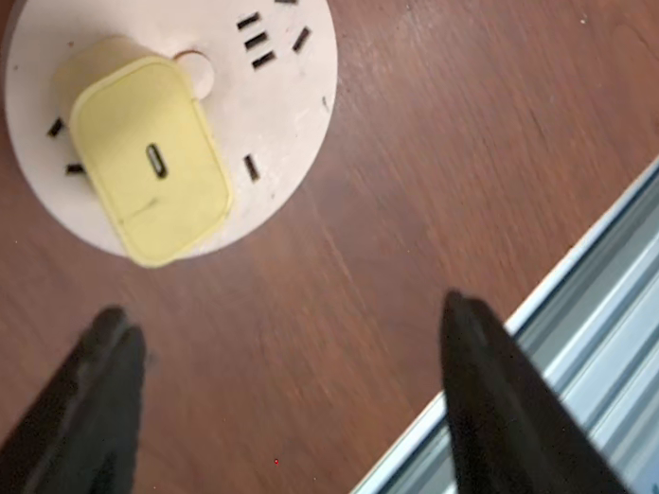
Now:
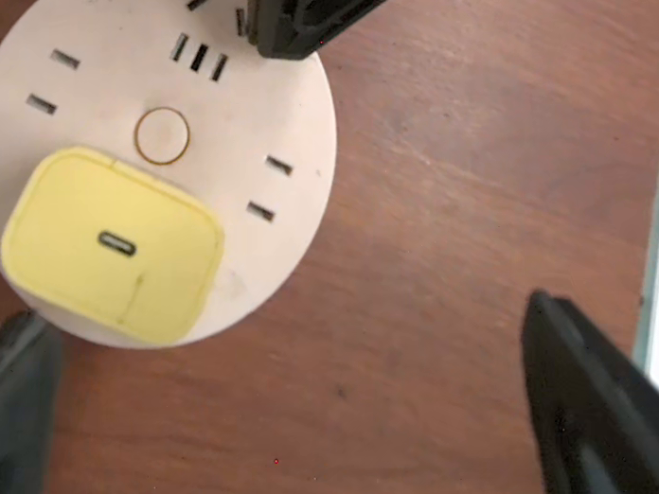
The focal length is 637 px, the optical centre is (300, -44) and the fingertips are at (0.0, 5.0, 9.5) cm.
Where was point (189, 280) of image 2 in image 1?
[186, 230]
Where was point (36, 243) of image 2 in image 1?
[97, 119]
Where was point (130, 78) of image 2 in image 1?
[199, 13]
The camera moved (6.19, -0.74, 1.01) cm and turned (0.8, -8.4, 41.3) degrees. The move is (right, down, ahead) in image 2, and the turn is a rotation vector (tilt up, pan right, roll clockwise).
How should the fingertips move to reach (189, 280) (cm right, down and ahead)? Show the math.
Same point in image 1: (186, 230)
Lens distortion: small
Without the rotation = (186, 230) rotated by (-0.8, 8.4, -41.3) degrees = (486, 217)
Shift in x = 486 - 189 = 297 px
Pixels from centre = 486 - 300 = 186 px
Depth = (focal length * move right - pixels from centre * move ahead) / shift = (637 * 6.19 - 186 * 1.01) / 297 = (3943.03 - 187.86) / 297 = 3755.17 / 297 = 12.6 cm
Right of the camera: about -2.2 cm
Down from the camera: about 6.0 cm
Offset = (right, down, depth) - fingertips = (-2.2, 6.0, 12.6) - (0.0, 5.0, 9.5) = (-2.2, 1.0, 3.1) cm
Between the fingers? no
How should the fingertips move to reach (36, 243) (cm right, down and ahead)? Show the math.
Same point in image 1: (97, 119)
Lens distortion: small
Without the rotation = (97, 119) rotated by (-0.8, 8.4, -41.3) degrees = (344, 185)
Shift in x = 344 - 36 = 308 px
Pixels from centre = 344 - 300 = 44 px
Depth = (focal length * move right - pixels from centre * move ahead) / shift = (637 * 6.19 - 44 * 1.01) / 308 = (3943.03 - 44.44) / 308 = 3898.59 / 308 = 12.7 cm
Right of the camera: about -5.3 cm
Down from the camera: about 5.4 cm
Offset = (right, down, depth) - fingertips = (-5.3, 5.4, 12.7) - (0.0, 5.0, 9.5) = (-5.3, 0.4, 3.2) cm
Between the fingers? no
